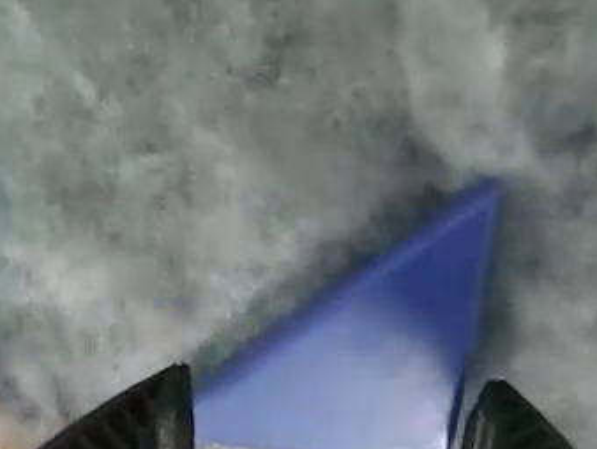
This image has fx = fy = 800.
**Find the depth of the point at (156, 112). [cm]**
approx. 11.7 centimetres

**Find the depth of the point at (306, 165). [cm]**
approx. 11.7 centimetres

**Find the depth of the point at (142, 115). [cm]**
approx. 11.7 centimetres

